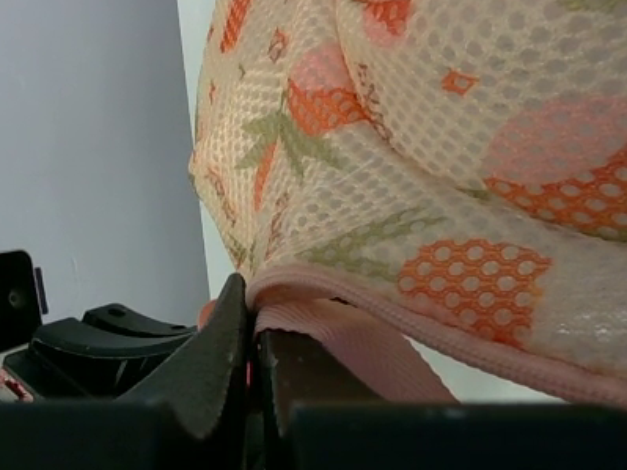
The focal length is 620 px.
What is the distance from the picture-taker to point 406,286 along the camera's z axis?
0.10 m

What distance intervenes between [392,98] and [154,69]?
1.222 ft

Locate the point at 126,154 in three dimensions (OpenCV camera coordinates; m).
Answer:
(-0.141, -0.061, 0.453)

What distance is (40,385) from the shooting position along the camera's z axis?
0.21 m

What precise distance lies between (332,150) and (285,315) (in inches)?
1.24

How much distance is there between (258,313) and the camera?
0.392 feet

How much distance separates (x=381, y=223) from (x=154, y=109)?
383 mm

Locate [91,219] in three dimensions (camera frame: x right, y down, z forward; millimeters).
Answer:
(-169, -12, 459)

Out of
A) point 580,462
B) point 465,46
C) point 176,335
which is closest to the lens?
point 580,462

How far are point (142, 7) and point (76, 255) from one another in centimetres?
19.3

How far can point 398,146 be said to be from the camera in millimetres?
106

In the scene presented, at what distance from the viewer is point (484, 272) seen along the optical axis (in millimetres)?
93

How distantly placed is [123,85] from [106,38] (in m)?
0.04

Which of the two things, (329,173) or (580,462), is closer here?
(580,462)

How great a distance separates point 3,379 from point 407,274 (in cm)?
18.4

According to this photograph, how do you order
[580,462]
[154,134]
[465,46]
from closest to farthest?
[580,462]
[465,46]
[154,134]

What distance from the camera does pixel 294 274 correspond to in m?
0.11

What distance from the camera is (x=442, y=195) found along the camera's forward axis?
0.10 meters

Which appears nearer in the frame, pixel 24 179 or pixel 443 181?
pixel 443 181

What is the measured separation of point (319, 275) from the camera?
10.5 centimetres

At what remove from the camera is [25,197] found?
0.42 meters

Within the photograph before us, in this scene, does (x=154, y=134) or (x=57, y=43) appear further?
(x=154, y=134)

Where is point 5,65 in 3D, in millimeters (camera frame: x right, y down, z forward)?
(-198, -109, 377)
